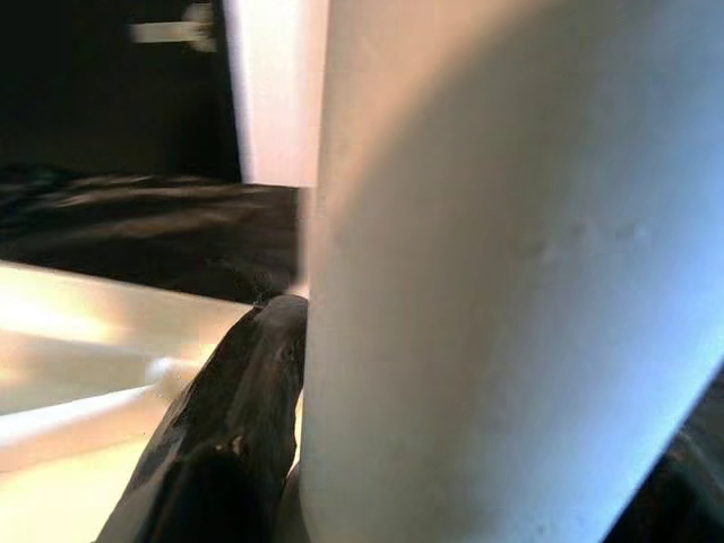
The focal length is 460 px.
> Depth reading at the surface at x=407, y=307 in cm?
5.9 cm
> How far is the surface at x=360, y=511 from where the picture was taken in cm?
6.0 cm
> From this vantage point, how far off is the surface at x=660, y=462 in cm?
5.8 cm
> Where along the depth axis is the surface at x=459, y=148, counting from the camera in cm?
5.1 cm
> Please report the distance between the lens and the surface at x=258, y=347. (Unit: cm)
7.0 cm
